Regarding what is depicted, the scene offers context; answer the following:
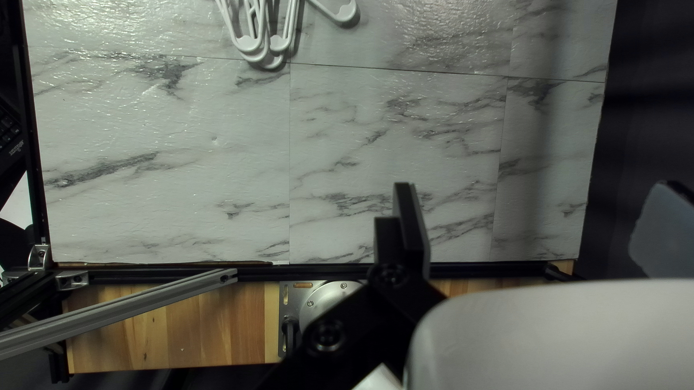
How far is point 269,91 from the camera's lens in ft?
1.799

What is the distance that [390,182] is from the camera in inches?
23.38

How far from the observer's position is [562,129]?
0.616 meters

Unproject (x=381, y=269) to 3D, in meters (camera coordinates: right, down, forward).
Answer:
(0.009, 0.019, 0.105)

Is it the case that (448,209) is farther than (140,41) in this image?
Yes

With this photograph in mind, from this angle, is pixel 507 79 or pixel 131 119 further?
pixel 507 79

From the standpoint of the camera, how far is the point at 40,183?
0.530 meters

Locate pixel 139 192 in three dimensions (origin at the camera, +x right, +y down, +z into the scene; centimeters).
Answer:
(-27.6, -0.4, 55.0)

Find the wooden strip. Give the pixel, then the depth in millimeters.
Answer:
(159,324), 589 millimeters

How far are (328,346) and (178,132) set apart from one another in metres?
0.515

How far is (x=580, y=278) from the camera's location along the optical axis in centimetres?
67.9

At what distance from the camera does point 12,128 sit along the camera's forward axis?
673 millimetres

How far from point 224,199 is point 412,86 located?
30.5cm

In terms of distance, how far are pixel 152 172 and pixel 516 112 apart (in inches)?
20.47

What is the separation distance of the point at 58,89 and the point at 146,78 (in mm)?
105

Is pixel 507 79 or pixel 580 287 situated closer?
pixel 580 287

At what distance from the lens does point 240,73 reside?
540mm

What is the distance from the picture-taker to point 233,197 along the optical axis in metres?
0.567
